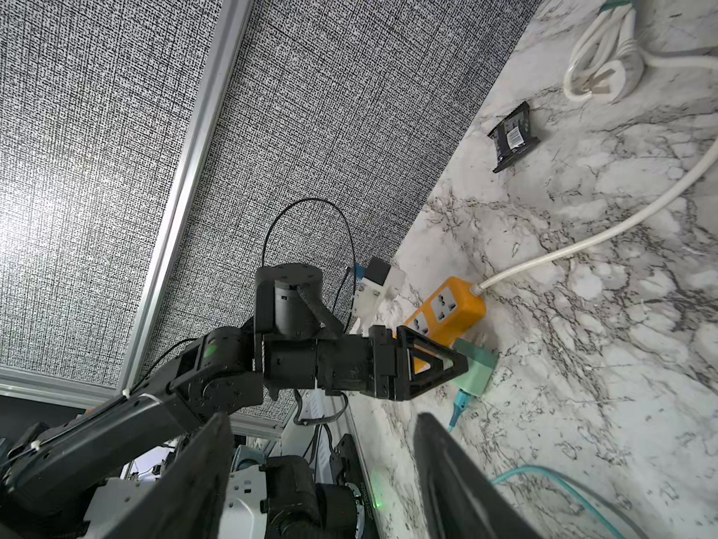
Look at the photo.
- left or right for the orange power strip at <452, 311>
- Right
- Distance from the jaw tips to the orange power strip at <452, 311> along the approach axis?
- Approx. 24.1 cm
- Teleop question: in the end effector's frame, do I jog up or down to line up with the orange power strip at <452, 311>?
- Down
